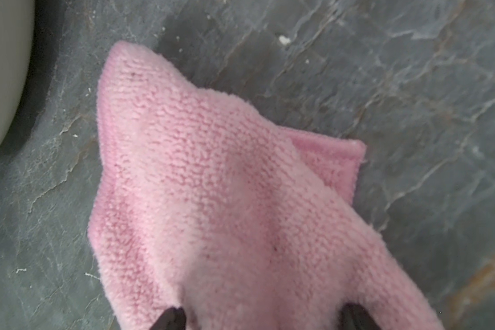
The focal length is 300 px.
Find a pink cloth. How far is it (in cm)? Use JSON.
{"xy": [215, 185], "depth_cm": 9.6}
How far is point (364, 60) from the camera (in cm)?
9.7
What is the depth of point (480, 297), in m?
0.087
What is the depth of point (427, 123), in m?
0.090
